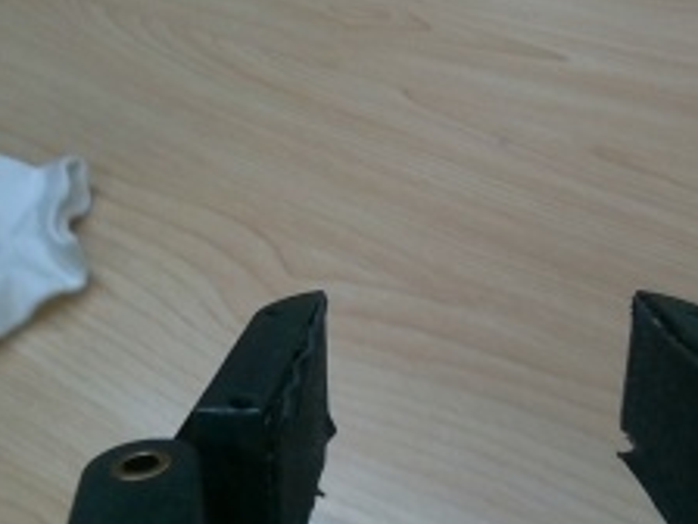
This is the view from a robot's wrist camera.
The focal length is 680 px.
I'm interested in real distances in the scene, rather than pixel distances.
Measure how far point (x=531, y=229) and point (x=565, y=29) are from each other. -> About 131 mm.
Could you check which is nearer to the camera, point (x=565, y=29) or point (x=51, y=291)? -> Point (x=51, y=291), I think.
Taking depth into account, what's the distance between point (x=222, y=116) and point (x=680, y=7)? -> 222 mm or so.
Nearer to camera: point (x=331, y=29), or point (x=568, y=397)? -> Point (x=568, y=397) is nearer.
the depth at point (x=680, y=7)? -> Estimated at 314 mm.
